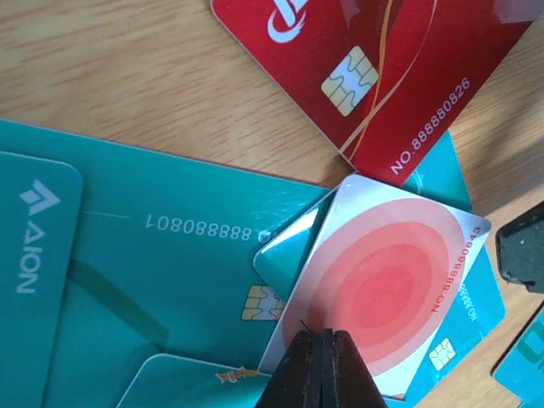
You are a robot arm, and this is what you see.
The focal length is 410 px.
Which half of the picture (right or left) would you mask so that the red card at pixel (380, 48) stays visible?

left

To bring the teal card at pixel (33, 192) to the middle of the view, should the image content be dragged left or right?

right

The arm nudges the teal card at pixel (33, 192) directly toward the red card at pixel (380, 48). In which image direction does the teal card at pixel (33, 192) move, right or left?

right

